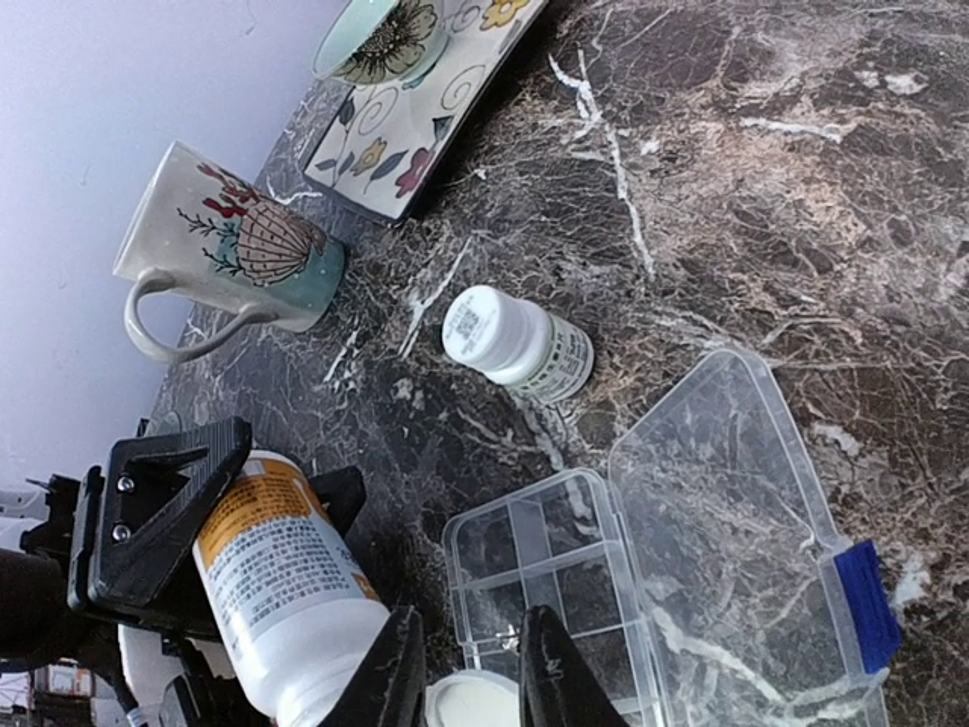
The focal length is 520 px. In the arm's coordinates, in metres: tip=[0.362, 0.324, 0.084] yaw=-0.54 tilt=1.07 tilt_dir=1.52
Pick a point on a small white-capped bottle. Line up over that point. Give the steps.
Small white-capped bottle: at (523, 347)
Where the gripper would land: (628, 608)
Error right in the picture ≈ -0.011 m
Error up in the picture ≈ 0.080 m
Picture right, in the arm's axes = (cos(yaw), sin(yaw)) = (cos(-0.54), sin(-0.54)) = (0.858, -0.514)
Picture up, in the arm's axes = (-sin(yaw), cos(yaw)) = (0.514, 0.858)
Move = error right × picture right + error up × picture up = -0.011 × (0.858, -0.514) + 0.080 × (0.514, 0.858) = (0.032, 0.074) m
New position = tip + move = (0.362, 0.324) + (0.032, 0.074) = (0.394, 0.398) m
Distance to move = √(0.032² + 0.074²) = 0.081 m
Lined up to begin with (within 0.02 m)? 0.081 ≥ 0.02, so no
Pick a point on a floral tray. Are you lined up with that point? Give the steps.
Floral tray: at (382, 147)
Where the gripper would land: (628, 608)
Error right in the picture ≈ -0.137 m
Error up in the picture ≈ 0.291 m
Picture right, in the arm's axes = (cos(yaw), sin(yaw)) = (cos(-0.54), sin(-0.54)) = (0.858, -0.514)
Picture up, in the arm's axes = (-sin(yaw), cos(yaw)) = (0.514, 0.858)
Move = error right × picture right + error up × picture up = -0.137 × (0.858, -0.514) + 0.291 × (0.514, 0.858) = (0.032, 0.320) m
New position = tip + move = (0.362, 0.324) + (0.032, 0.320) = (0.394, 0.644) m
Distance to move = √(0.032² + 0.320²) = 0.322 m
Lined up (within 0.02 m)? 0.322 ≥ 0.02, so no
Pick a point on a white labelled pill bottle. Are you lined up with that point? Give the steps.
White labelled pill bottle: at (297, 609)
Where the gripper would land: (628, 608)
Error right in the picture ≈ -0.052 m
Error up in the picture ≈ 0.001 m
Picture right, in the arm's axes = (cos(yaw), sin(yaw)) = (cos(-0.54), sin(-0.54)) = (0.858, -0.514)
Picture up, in the arm's axes = (-sin(yaw), cos(yaw)) = (0.514, 0.858)
Move = error right × picture right + error up × picture up = -0.052 × (0.858, -0.514) + 0.001 × (0.514, 0.858) = (-0.044, 0.028) m
New position = tip + move = (0.362, 0.324) + (-0.044, 0.028) = (0.318, 0.352) m
Distance to move = √((-0.044)² + 0.028²) = 0.052 m
Lined up (within 0.02 m)? 0.052 ≥ 0.02, so no
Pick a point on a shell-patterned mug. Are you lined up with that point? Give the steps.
Shell-patterned mug: at (209, 241)
Where the gripper would land: (628, 608)
Error right in the picture ≈ -0.181 m
Error up in the picture ≈ 0.185 m
Picture right, in the arm's axes = (cos(yaw), sin(yaw)) = (cos(-0.54), sin(-0.54)) = (0.858, -0.514)
Picture up, in the arm's axes = (-sin(yaw), cos(yaw)) = (0.514, 0.858)
Move = error right × picture right + error up × picture up = -0.181 × (0.858, -0.514) + 0.185 × (0.514, 0.858) = (-0.060, 0.252) m
New position = tip + move = (0.362, 0.324) + (-0.060, 0.252) = (0.302, 0.576) m
Distance to move = √((-0.060)² + 0.252²) = 0.259 m
Lined up (within 0.02 m)? 0.259 ≥ 0.02, so no
